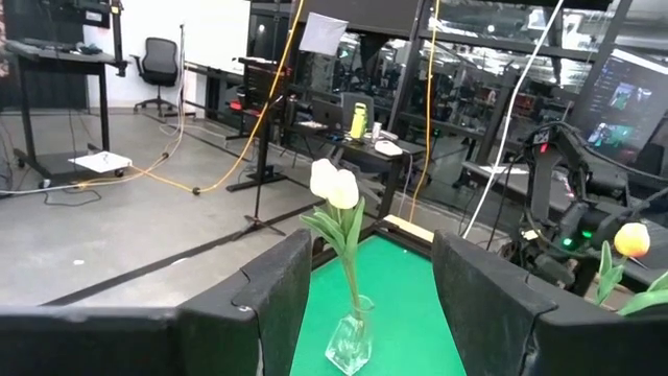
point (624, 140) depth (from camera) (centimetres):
126
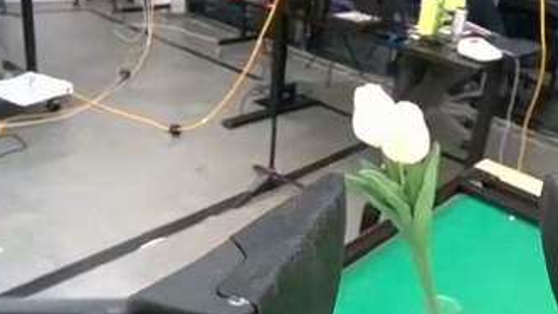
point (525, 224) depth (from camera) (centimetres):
83
